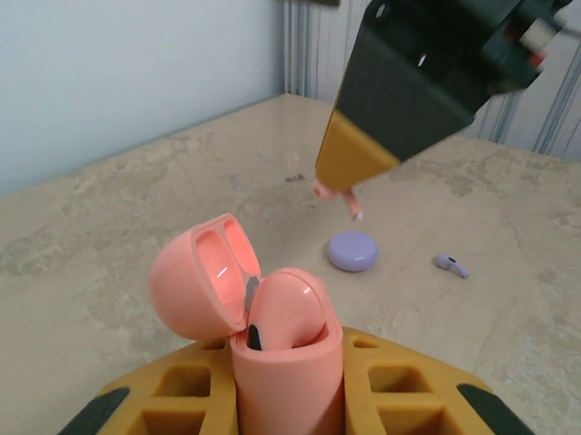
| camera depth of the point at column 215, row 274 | 7.2 cm |
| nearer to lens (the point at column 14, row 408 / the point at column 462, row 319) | the point at column 14, row 408 |
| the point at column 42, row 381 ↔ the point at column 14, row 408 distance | 2.0 cm |
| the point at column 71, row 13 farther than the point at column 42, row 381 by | 27.4 cm |
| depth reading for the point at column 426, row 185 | 48.8 cm |
